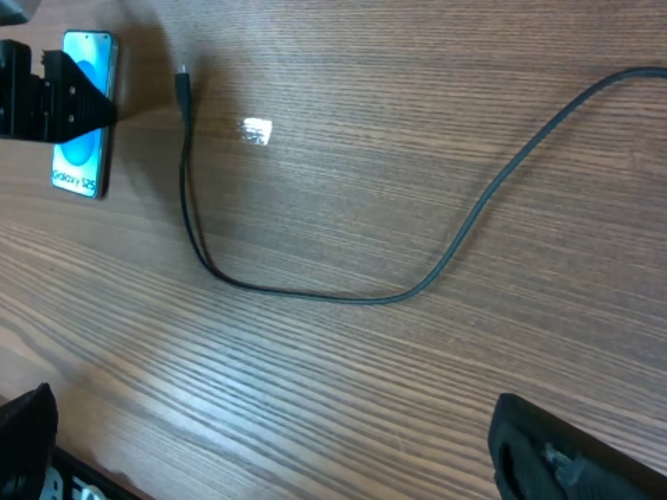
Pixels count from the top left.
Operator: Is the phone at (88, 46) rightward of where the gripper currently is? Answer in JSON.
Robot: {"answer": false}
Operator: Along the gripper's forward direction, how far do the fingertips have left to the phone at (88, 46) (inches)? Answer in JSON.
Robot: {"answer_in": 14.0}
